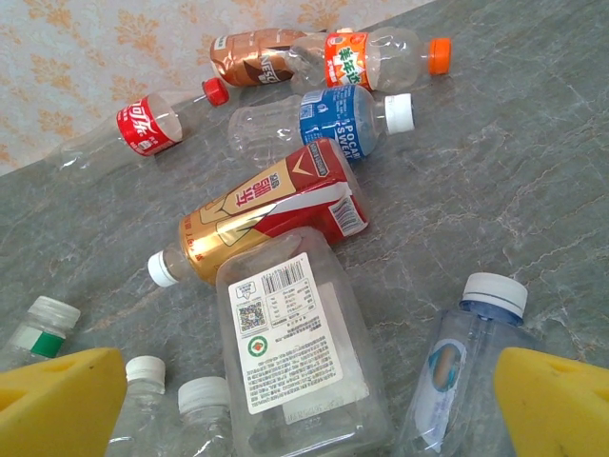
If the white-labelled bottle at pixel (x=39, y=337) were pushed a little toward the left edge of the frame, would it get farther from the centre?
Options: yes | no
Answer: yes
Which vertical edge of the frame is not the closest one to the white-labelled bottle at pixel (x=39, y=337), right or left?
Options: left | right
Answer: right
